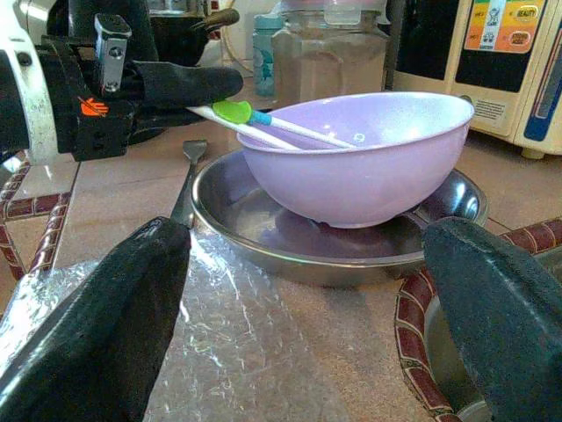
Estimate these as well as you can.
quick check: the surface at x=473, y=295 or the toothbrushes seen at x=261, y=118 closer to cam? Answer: The surface at x=473, y=295
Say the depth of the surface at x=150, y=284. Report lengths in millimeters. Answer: 70 millimeters
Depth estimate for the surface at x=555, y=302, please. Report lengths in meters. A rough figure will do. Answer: 0.06 meters
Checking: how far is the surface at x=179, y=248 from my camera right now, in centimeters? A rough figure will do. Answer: 8 centimeters
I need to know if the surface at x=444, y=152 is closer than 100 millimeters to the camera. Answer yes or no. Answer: No
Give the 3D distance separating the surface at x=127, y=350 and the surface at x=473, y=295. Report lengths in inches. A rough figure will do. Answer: 3 inches
